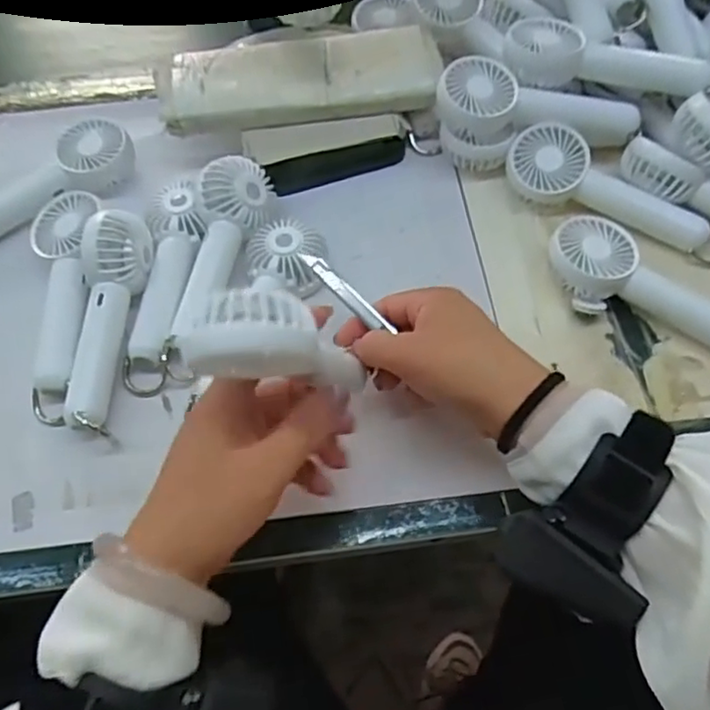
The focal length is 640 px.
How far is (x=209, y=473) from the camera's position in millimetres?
297

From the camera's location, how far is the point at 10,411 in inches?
16.29

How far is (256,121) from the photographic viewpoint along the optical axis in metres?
0.48

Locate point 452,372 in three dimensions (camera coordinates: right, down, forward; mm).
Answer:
(52, 9, 341)

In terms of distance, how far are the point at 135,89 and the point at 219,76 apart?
5.05 inches

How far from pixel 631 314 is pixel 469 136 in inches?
6.93

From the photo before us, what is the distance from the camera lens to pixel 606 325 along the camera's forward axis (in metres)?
0.43

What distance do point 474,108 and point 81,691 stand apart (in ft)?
1.39

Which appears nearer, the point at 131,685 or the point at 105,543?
the point at 131,685

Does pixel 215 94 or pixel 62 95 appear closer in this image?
pixel 215 94

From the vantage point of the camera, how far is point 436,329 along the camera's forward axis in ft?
1.17

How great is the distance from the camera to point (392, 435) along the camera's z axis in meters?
0.39

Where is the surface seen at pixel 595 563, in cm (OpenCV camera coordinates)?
(11.3, 9.8, 30.1)

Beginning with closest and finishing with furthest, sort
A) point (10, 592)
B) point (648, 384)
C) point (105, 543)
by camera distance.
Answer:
point (105, 543), point (10, 592), point (648, 384)

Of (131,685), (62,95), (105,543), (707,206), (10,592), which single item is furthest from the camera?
(62,95)

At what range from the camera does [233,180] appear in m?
0.45

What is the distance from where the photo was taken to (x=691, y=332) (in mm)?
416

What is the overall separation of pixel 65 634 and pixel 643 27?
0.55 meters

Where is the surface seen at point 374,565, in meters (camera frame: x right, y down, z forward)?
(0.033, 0.353, 1.078)

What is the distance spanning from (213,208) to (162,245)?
1.77 inches

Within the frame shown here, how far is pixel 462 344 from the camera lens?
0.35 meters

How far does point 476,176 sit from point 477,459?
0.23 meters

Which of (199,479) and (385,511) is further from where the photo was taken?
(385,511)
